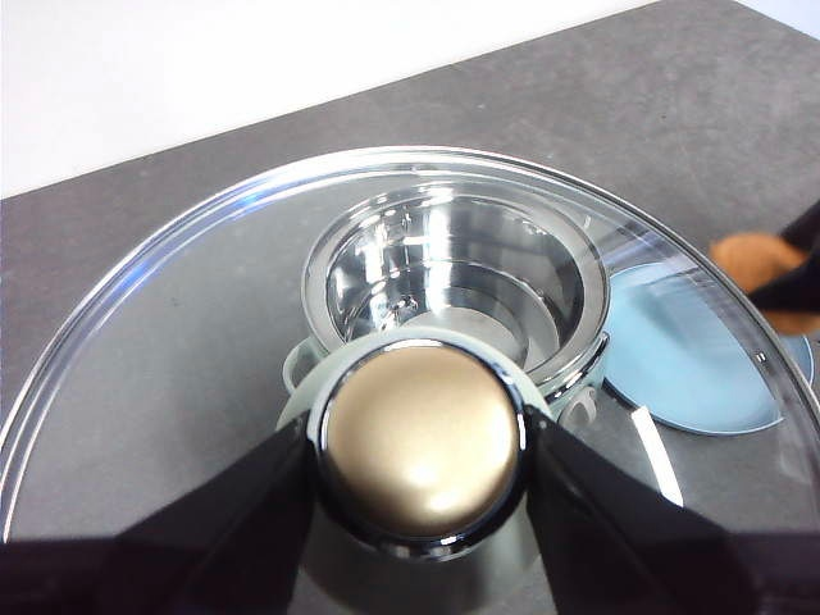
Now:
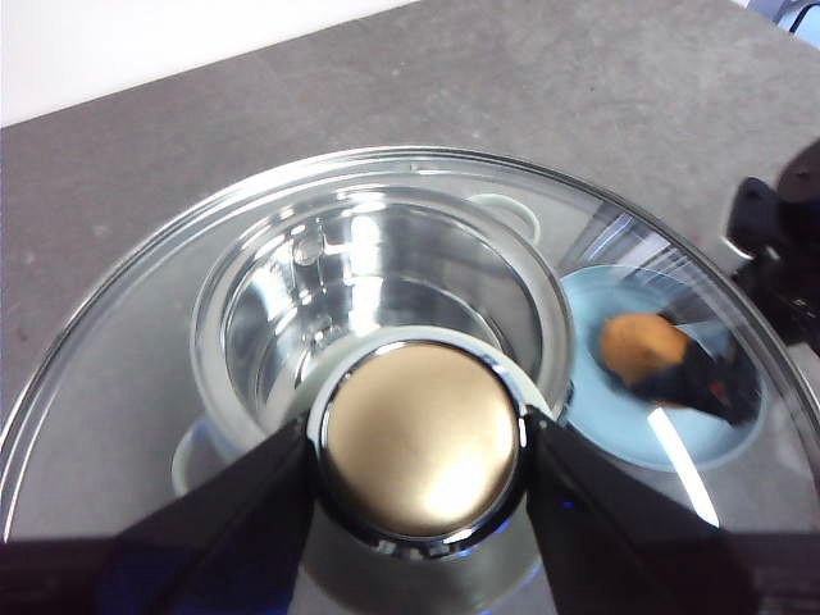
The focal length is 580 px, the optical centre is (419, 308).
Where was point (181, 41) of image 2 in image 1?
[305, 83]
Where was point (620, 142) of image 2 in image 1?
[687, 162]
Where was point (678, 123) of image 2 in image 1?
[747, 146]
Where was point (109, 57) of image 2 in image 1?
[249, 95]
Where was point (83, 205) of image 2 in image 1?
hidden
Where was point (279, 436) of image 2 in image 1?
on the gripper
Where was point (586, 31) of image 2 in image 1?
[661, 68]
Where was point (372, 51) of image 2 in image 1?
[462, 90]
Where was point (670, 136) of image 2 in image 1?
[738, 157]
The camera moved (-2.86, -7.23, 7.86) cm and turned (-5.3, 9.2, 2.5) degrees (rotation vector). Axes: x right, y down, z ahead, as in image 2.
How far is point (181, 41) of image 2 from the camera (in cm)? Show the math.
Match in image 1: (305, 83)
Lens distortion: small
Corrected for the turn = (305, 83) rotated by (5.3, -9.2, -2.5) degrees = (185, 14)
Disparity in y = 14 - 41 = -27 px
Pixels from centre = 14 - 308 = -294 px
Depth = (focal length × move down - pixels from centre × move ahead) / disparity = (580 × (-7.23) - (-294) × 7.86) / (-27) = (-4193.4 - (-2310.84)) / (-27) = -1882.56 / (-27) = 69.7 cm
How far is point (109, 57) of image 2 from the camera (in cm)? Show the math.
Match in image 1: (249, 95)
Lens distortion: small
Corrected for the turn = (249, 95) rotated by (5.3, -9.2, -2.5) degrees = (121, 26)
Disparity in y = 26 - 57 = -31 px
Pixels from centre = 26 - 308 = -282 px
Depth = (focal length × move down - pixels from centre × move ahead) / disparity = (580 × (-7.23) - (-282) × 7.86) / (-31) = (-4193.4 - (-2216.52)) / (-31) = -1976.88 / (-31) = 63.8 cm
